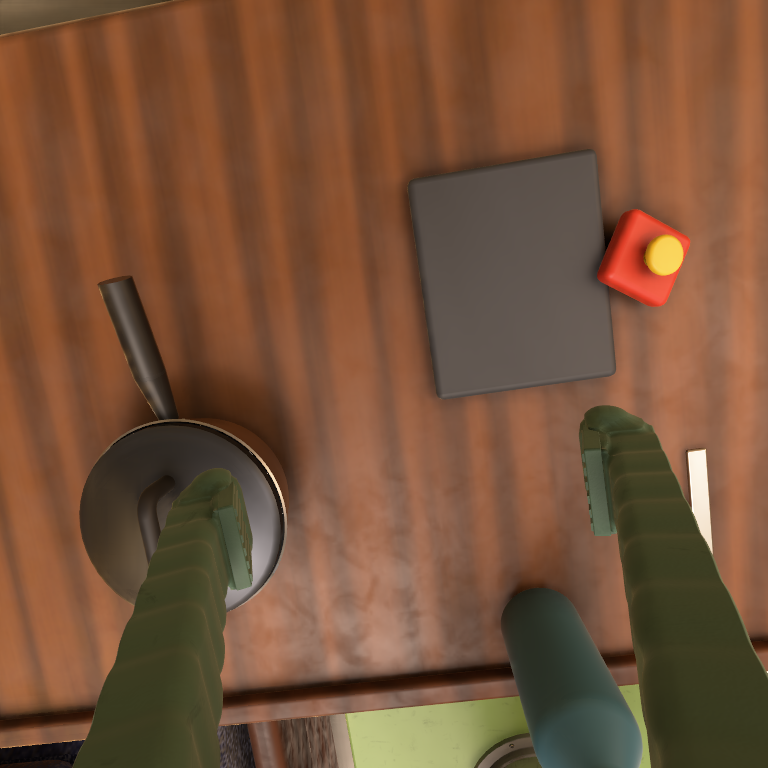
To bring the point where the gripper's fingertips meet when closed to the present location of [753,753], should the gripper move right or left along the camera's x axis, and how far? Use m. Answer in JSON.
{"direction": "right", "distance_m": 0.036}

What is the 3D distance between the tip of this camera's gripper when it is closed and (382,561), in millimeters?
256

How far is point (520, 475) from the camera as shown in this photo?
443 millimetres

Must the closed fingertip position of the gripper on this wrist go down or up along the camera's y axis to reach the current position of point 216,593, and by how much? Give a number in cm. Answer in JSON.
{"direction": "down", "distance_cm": 2.1}

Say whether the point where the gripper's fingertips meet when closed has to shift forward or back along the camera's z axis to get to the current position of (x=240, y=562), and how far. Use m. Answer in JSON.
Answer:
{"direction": "back", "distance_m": 0.035}

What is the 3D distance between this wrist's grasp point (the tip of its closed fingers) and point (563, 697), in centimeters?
20.8

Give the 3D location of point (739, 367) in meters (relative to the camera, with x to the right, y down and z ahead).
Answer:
(0.280, -0.013, 0.421)

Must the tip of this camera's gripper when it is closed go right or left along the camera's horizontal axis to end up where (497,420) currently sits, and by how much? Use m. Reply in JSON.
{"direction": "right", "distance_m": 0.081}

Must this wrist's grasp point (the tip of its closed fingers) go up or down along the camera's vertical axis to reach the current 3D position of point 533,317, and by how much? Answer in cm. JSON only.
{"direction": "up", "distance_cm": 9.2}

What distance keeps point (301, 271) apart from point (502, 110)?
0.195m

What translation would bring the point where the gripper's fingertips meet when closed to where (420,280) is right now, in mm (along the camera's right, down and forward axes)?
(17, -122, 182)

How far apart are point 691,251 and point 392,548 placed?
0.336 m

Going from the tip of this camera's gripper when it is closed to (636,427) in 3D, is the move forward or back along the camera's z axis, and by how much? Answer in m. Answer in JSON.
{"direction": "back", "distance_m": 0.032}

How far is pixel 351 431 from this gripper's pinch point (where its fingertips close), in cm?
21.8

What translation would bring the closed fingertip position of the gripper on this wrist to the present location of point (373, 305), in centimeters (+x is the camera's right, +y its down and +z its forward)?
(-2.0, -10.5, 19.9)

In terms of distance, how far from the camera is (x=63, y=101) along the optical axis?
1.369ft

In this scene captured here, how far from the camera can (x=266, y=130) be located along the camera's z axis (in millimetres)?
413

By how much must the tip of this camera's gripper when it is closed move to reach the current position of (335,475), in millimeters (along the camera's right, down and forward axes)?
(-52, 35, 221)

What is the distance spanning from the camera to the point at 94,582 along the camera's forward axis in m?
0.476

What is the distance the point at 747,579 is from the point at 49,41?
2.310 feet
